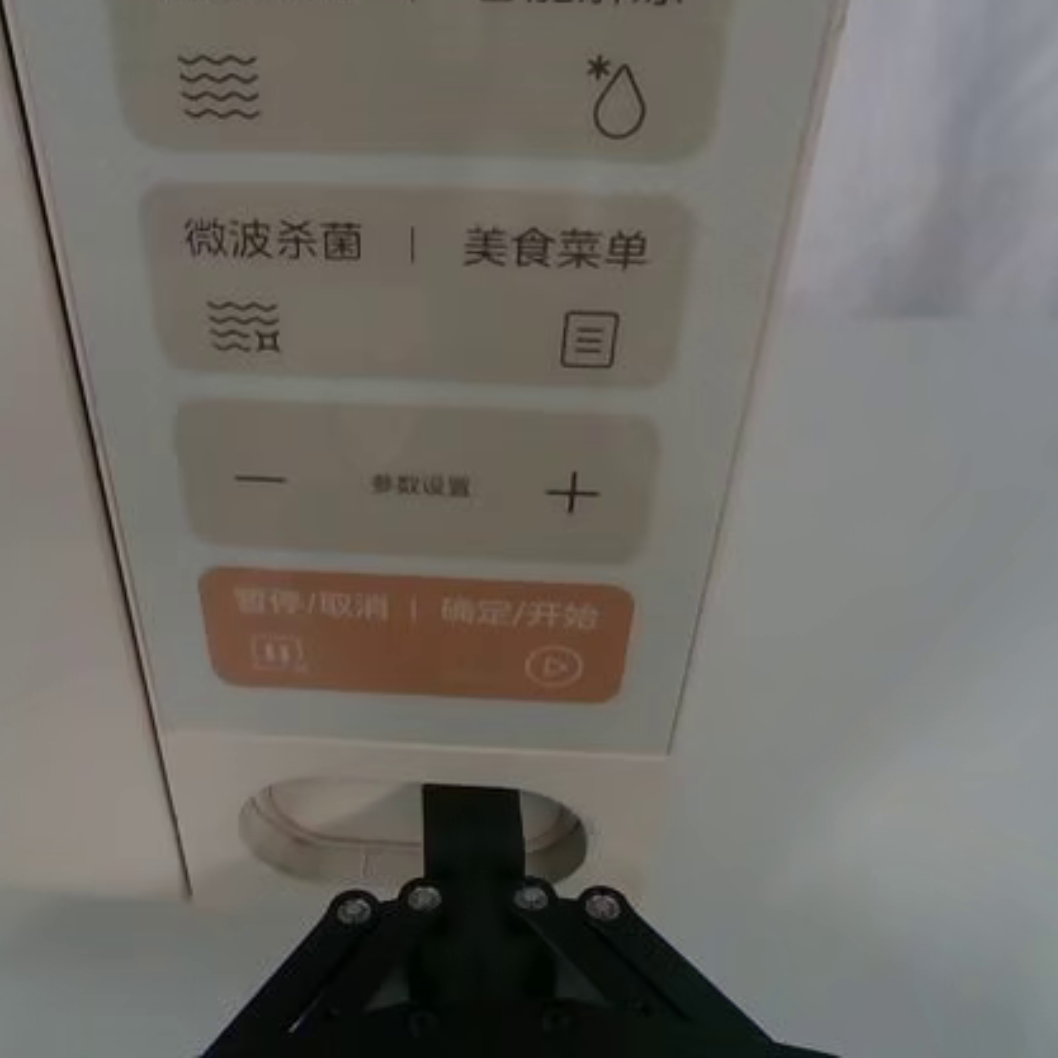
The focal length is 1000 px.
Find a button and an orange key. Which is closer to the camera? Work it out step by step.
Button: at (333, 818), depth ≈ 16.9 cm
Orange key: at (414, 633), depth ≈ 13.8 cm
Depths: 13.8 < 16.9
Answer: orange key
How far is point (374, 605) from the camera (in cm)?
13.5
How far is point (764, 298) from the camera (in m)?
0.108
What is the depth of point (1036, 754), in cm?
23.1
